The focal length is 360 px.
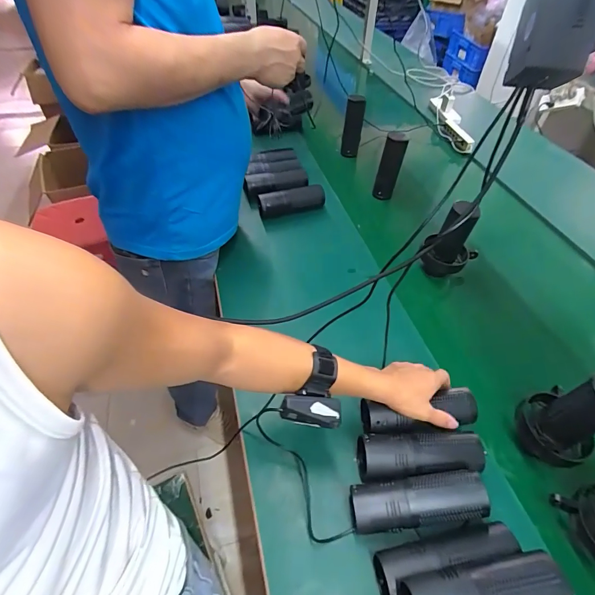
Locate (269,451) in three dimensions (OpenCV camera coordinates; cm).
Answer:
(-4.1, 22.7, 53.3)

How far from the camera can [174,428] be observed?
1.222 meters

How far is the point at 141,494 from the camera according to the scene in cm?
37.0

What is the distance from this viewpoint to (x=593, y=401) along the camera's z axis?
1.452ft

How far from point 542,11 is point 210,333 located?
0.402 meters

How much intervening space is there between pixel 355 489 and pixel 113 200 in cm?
59.3

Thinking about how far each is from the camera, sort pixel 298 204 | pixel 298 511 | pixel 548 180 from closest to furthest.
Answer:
pixel 298 511 < pixel 298 204 < pixel 548 180

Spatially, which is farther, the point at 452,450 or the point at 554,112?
the point at 554,112

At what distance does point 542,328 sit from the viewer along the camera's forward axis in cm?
68.5

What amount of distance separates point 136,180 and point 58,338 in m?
0.487

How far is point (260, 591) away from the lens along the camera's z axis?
0.975 m

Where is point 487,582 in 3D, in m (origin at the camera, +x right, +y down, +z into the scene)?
(0.190, 0.284, 0.357)

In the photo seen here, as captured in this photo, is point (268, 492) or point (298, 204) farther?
point (298, 204)

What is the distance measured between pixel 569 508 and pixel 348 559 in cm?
28.5

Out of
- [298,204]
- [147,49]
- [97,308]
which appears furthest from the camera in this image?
[298,204]

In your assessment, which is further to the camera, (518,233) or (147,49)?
(518,233)

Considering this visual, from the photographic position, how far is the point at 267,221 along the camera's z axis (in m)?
0.873

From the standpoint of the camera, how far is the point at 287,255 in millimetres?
872

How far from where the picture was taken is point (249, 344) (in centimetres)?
40.2

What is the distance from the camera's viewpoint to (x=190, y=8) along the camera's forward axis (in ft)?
1.619

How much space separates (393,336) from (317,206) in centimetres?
39.1

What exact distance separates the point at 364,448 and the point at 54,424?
39.2 cm

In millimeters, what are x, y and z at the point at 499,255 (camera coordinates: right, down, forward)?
(1060, -223, 1826)
